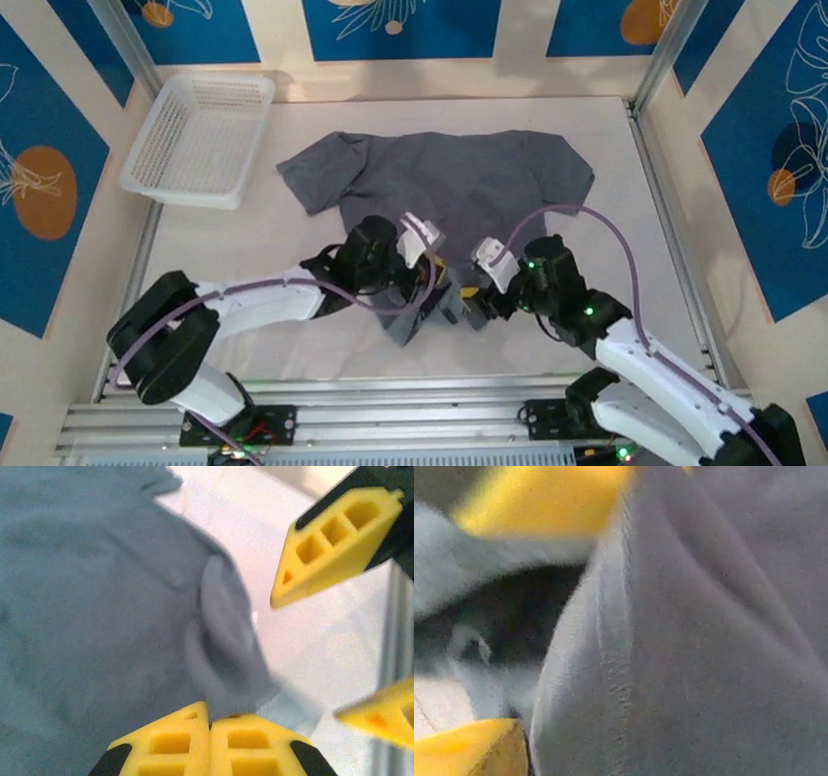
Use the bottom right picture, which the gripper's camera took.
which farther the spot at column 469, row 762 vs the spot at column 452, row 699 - The spot at column 452, row 699.
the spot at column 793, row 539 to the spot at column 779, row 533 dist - 0.3 in.
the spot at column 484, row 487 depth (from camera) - 3.8 in.
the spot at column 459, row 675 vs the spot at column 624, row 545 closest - The spot at column 624, row 545.
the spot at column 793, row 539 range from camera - 9.8 in.
